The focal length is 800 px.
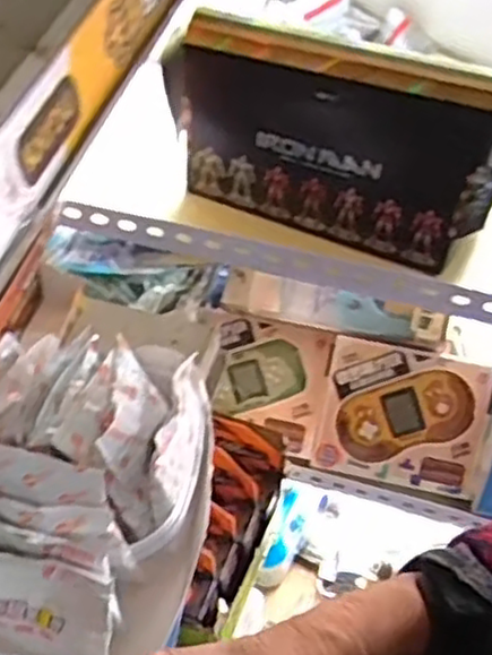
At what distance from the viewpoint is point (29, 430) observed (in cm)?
52.6

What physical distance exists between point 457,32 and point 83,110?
0.54 meters

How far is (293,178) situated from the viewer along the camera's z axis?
0.67m

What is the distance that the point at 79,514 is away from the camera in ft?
1.50

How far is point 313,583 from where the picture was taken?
1.33 m

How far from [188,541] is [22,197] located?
32.3 cm

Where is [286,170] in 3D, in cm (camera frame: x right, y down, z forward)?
(3.1, -12.2, 66.9)

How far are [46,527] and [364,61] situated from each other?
391 mm

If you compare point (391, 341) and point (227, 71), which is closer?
point (227, 71)

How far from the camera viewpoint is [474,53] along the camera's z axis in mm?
759

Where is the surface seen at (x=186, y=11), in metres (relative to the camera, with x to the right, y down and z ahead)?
(-0.059, -0.289, 0.789)

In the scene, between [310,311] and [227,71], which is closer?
[227,71]

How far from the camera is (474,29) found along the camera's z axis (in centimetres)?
73.1

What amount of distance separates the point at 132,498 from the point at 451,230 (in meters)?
0.33

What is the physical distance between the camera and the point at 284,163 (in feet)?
2.19

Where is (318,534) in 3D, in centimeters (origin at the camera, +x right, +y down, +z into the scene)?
(12.2, 35.7, 134.4)

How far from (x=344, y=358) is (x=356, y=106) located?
12.44 inches

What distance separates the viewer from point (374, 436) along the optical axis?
87.3 centimetres

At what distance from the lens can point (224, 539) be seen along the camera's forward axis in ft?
2.48

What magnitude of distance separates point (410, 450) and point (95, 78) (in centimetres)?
66.0
